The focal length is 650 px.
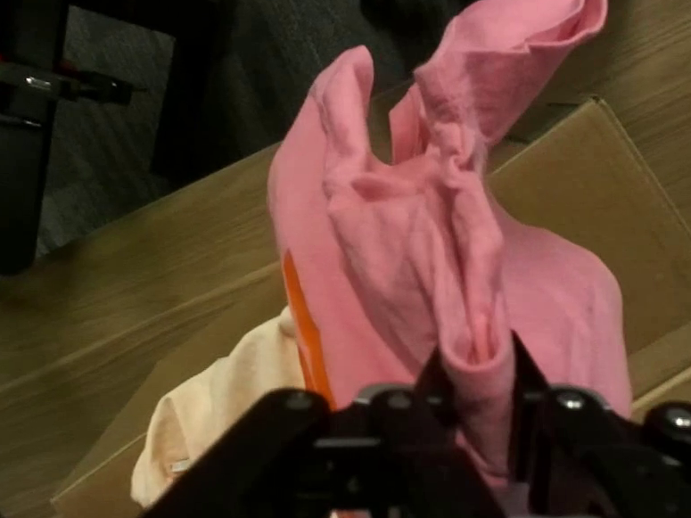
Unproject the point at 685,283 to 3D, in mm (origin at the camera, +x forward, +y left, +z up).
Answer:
(401, -210, -15)

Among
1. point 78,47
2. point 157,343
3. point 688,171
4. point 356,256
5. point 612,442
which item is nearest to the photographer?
point 612,442

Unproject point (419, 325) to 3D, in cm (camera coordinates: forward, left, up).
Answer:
(14.9, -1.7, -1.5)

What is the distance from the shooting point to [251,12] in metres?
1.314

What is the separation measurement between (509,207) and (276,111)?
3.363 feet

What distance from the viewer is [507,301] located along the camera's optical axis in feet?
0.496

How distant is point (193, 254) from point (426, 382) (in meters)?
0.570

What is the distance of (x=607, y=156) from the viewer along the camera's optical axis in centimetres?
38.5

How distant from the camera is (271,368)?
15.66 inches

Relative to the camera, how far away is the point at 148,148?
1.381m

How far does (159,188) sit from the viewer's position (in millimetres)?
1401

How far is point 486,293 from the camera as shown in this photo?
14.5 cm

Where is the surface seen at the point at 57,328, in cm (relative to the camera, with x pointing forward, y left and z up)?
(71.1, 31.2, -7.6)

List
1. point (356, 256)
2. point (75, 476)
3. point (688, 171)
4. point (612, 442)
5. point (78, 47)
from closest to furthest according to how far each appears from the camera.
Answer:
point (612, 442) → point (356, 256) → point (75, 476) → point (688, 171) → point (78, 47)

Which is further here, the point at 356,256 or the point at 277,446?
the point at 356,256

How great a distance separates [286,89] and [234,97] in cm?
10.9

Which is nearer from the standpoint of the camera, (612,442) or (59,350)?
(612,442)

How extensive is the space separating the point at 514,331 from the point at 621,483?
5.9cm

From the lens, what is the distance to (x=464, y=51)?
0.160m

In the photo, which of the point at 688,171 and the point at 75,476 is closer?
the point at 75,476

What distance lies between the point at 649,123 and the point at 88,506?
1.951 ft

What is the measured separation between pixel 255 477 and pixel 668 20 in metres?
0.656

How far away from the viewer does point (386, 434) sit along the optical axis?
114 millimetres
